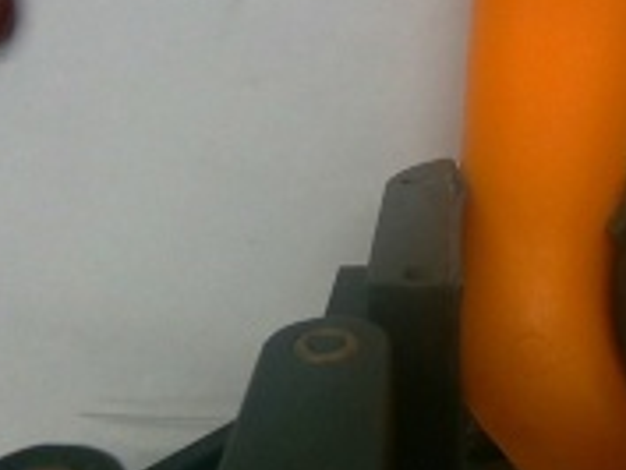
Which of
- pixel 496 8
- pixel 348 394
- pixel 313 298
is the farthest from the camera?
pixel 313 298

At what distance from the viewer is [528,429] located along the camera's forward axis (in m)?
0.079

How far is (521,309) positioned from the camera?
8.0 cm

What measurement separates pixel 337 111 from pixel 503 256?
44 mm

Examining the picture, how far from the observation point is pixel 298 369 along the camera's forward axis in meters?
0.068

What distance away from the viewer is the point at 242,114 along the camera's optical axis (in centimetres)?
12.0

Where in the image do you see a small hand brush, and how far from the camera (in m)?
(564,75), 0.081 m

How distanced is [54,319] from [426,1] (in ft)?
0.235

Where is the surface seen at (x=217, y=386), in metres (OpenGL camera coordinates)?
(-0.013, -0.021, -0.113)

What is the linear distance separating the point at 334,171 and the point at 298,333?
0.046 metres

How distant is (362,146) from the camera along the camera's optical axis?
114 millimetres

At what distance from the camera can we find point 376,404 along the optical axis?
0.061m

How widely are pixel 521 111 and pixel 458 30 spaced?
0.036 metres

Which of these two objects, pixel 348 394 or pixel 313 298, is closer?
pixel 348 394

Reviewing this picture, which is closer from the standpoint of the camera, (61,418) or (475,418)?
(475,418)

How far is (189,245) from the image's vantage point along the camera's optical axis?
0.118m

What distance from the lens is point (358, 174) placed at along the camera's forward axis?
0.113m

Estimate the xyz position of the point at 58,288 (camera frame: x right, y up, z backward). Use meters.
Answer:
(-0.036, -0.008, -0.122)
